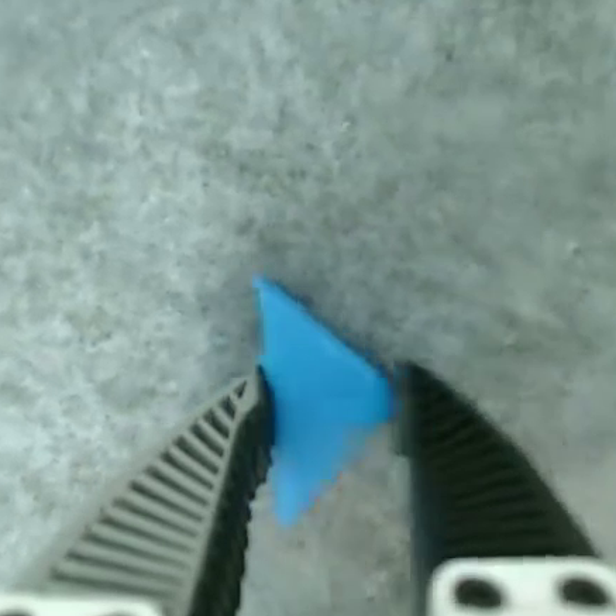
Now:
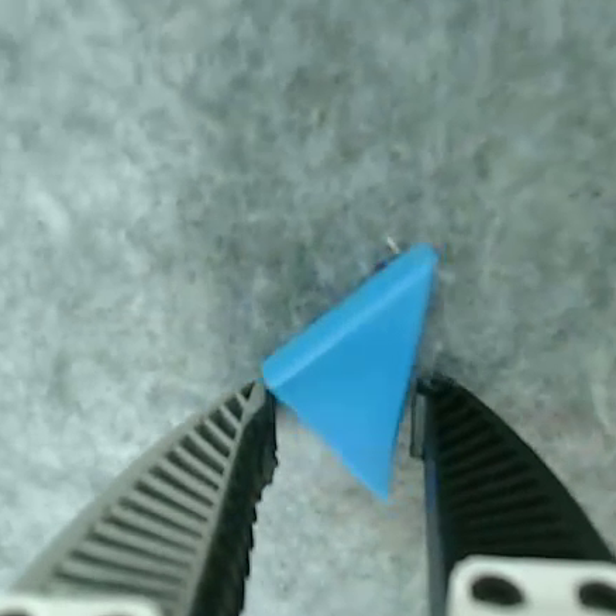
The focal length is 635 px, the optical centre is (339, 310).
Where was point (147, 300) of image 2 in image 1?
[22, 531]
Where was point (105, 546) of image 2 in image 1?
on the gripper
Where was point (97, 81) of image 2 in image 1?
[34, 364]
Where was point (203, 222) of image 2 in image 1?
[90, 480]
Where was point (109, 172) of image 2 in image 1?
[21, 429]
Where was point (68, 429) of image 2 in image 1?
out of view
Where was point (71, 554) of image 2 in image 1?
on the gripper
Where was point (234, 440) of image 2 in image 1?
on the gripper
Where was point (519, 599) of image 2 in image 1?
on the gripper
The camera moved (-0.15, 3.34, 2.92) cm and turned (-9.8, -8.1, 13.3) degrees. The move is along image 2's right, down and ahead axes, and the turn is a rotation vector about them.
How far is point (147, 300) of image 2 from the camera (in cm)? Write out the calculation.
In image 1: (22, 531)
Lens distortion: small
Corrected for the turn = (22, 531) rotated by (9.8, 8.1, -13.3) degrees = (180, 457)
Disparity in y = 457 - 300 = 157 px
Pixels from centre = 457 - 310 = 147 px
Depth = (focal length · move down - pixels from centre · move ahead) / disparity = (635 · 3.34 - 147 · 2.92) / 157 = (2120.9 - 429.24) / 157 = 1691.66 / 157 = 10.8 cm
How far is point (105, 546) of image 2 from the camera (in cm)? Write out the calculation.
In image 1: it moves with the camera, so can't triangulate
Depth by eye ≈ 8.2 cm
